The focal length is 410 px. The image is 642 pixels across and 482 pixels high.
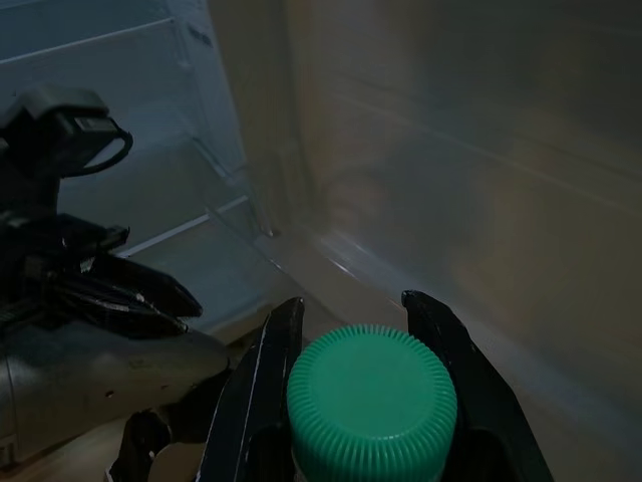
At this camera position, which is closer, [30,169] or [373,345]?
[373,345]

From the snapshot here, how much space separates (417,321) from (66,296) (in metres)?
0.22

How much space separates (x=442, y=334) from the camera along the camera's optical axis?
85 mm

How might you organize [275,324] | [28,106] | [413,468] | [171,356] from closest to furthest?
[413,468] < [275,324] < [28,106] < [171,356]

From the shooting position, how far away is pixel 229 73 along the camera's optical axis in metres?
0.38

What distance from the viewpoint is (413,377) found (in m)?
0.07

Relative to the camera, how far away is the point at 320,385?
7.0 cm

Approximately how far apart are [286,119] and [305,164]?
0.180ft

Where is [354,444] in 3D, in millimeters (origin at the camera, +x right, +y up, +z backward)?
(5, -32, -62)

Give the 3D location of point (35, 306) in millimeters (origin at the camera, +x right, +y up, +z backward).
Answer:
(-166, -41, -234)

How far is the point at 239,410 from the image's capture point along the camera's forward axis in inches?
2.70

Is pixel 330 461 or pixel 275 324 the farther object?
pixel 275 324

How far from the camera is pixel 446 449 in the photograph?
2.57 inches

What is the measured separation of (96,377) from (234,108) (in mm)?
263

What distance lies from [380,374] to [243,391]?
0.081ft

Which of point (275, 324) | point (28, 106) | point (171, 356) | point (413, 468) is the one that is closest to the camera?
point (413, 468)

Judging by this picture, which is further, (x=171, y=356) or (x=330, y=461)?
(x=171, y=356)

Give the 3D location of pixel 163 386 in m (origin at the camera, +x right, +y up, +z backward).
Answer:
(-0.121, -0.114, -0.310)

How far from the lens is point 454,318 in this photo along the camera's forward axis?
0.09m

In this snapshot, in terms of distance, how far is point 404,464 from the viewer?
60 millimetres

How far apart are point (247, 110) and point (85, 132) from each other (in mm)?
208

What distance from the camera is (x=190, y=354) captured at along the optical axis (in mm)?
333

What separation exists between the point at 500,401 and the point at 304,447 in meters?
0.03
